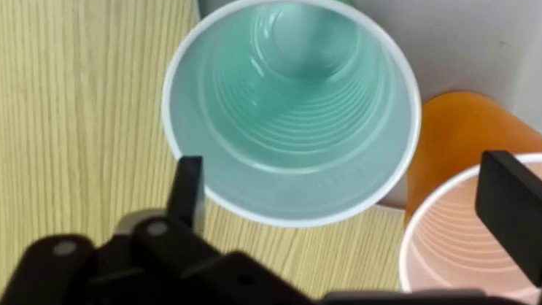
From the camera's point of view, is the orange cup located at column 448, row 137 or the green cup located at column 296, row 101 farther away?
green cup

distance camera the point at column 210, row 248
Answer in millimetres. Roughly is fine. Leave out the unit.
110

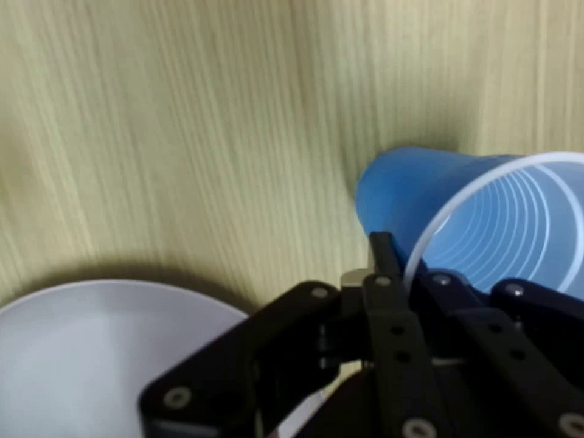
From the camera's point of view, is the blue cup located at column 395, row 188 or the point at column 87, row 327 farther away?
point at column 87, row 327

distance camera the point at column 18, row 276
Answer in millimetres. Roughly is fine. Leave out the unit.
285

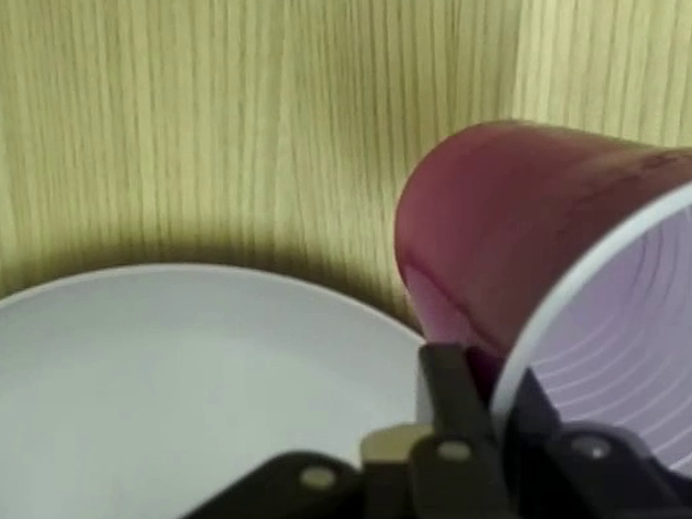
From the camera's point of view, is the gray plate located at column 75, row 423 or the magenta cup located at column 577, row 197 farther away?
gray plate

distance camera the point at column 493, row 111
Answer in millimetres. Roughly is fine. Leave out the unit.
308

